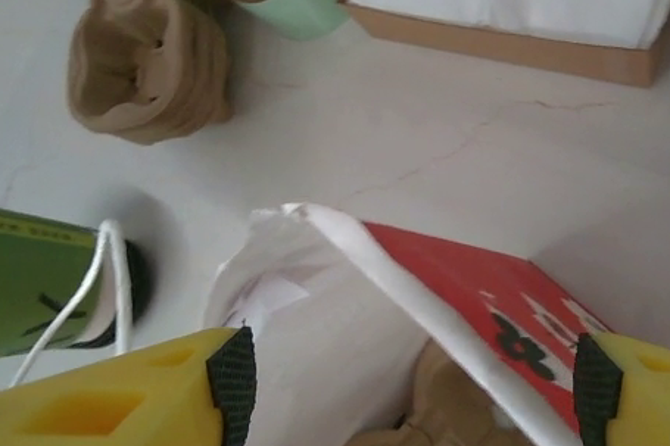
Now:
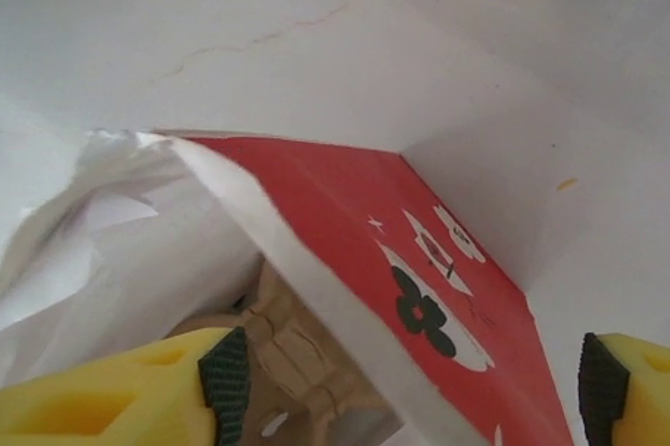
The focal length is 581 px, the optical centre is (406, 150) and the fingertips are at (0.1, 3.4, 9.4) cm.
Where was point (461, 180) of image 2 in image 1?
[599, 284]
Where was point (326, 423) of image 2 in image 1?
out of view
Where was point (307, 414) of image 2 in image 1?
out of view
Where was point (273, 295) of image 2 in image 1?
[427, 405]
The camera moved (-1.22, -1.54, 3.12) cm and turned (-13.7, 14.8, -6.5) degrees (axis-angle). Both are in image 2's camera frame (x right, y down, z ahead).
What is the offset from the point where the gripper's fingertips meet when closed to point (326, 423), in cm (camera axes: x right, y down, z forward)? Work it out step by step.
Same point in image 1: out of view, so can't triangulate
Depth by eye ≈ 29.7 cm
Right of the camera = (x − centre x) × depth / focal length = (326 − 406) × 29.7 / 581 = -4.1 cm
Down from the camera = (y − centre y) × depth / focal length = (423 − 150) × 29.7 / 581 = 14.0 cm
Offset = (right, down, depth) − fingertips = (-4.1, 14.0, 29.7) − (0.1, 3.4, 9.4) = (-4.2, 10.6, 20.3) cm
Is that point where the fingertips would close? no
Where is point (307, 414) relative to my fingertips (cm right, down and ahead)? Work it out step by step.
Same point in image 1: out of view, so can't triangulate
Depth by eye ≈ 30.0 cm
Right of the camera ≈ -5.2 cm
Down from the camera ≈ 13.8 cm
Offset = (right, down, depth) − fingertips = (-5.2, 13.8, 30.0) − (0.1, 3.4, 9.4) = (-5.3, 10.4, 20.6) cm
Is that point where the fingertips would close? no
